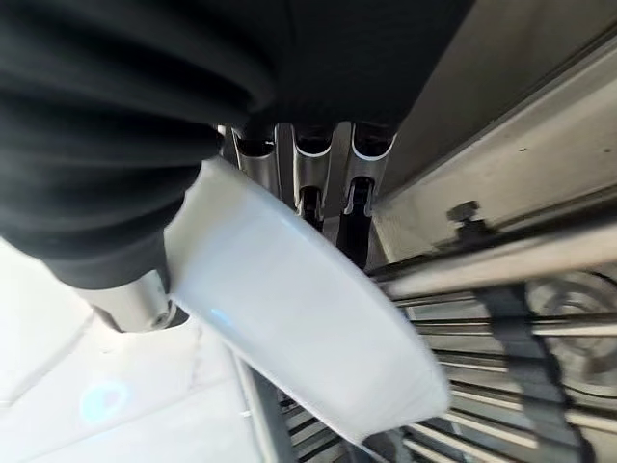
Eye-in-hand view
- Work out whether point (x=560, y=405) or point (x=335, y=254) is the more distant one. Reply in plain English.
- When point (x=560, y=405) and point (x=335, y=254) are compared by camera distance, the farther is point (x=560, y=405).
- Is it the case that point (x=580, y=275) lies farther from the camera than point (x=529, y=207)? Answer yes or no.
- no
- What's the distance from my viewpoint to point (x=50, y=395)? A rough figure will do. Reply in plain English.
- The distance from the camera to point (x=50, y=395) is 40cm.
